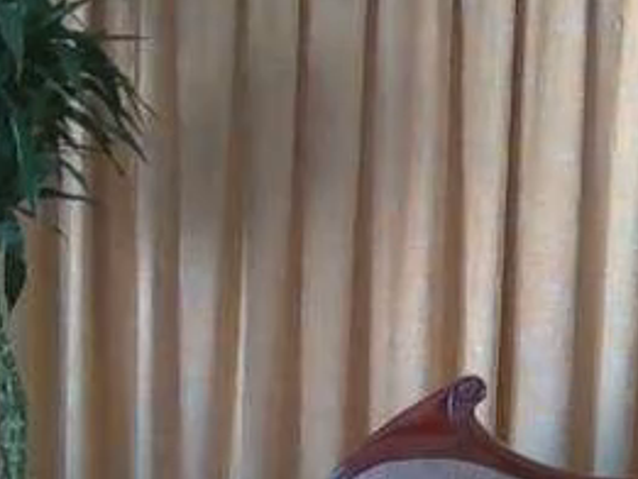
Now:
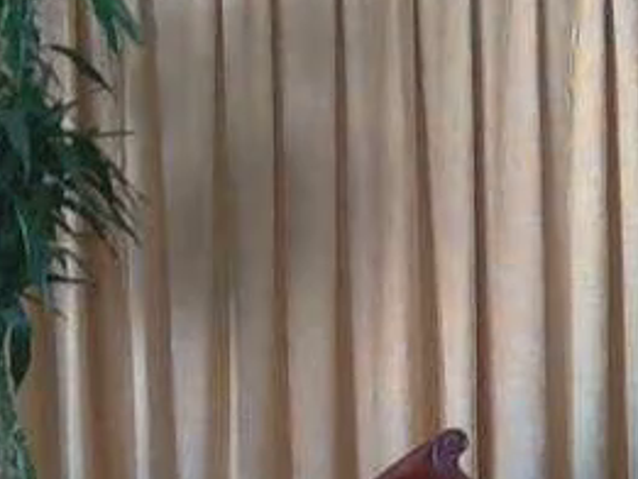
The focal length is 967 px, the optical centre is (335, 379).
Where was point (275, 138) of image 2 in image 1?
[298, 54]
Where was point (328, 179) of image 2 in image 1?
[354, 102]
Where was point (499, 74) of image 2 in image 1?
out of view
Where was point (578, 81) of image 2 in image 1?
[630, 6]
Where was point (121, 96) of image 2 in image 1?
[135, 0]
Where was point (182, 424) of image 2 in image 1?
[186, 356]
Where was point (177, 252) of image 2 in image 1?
[189, 174]
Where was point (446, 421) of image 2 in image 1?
[464, 367]
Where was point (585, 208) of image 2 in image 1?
[628, 147]
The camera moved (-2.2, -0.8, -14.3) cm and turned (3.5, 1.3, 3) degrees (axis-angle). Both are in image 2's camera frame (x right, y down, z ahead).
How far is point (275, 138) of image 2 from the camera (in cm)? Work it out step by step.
Match in image 1: (298, 54)
Lens distortion: small
Without the rotation = (298, 54) rotated by (-3.5, -1.3, -3) degrees = (262, 121)
Parallax in y = 121 - 138 = -17 px
Pixels from centre = 121 - 379 = -258 px
Depth = (focal length * move down - pixels from centre * move ahead) / parallax = (967 * (-0.8) - (-258) * (-14.3)) / (-17) = (-773.6 - 3689.4) / (-17) = -4463 / (-17) = 262.5 cm
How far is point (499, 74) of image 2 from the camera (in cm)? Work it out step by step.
Match in image 1: out of view, so can't triangulate
Estimated depth ~ 251.4 cm
